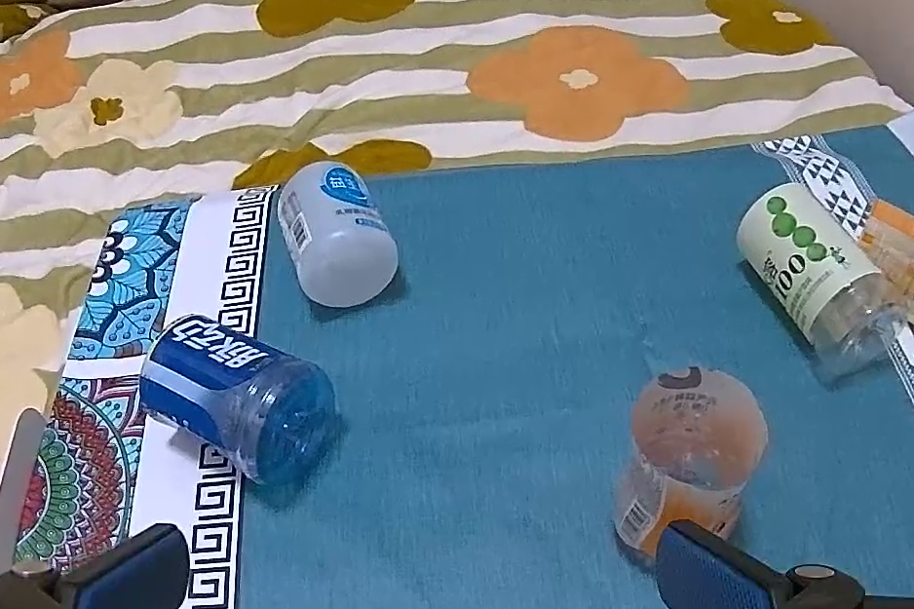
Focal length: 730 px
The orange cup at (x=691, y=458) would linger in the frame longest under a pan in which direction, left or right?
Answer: right
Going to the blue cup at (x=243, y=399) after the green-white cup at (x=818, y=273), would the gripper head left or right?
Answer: left
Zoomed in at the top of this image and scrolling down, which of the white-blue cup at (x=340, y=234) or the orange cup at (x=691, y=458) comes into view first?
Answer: the white-blue cup
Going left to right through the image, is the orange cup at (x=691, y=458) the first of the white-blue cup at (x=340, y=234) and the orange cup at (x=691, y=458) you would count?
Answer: no
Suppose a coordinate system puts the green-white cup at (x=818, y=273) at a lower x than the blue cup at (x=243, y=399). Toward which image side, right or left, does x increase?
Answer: left
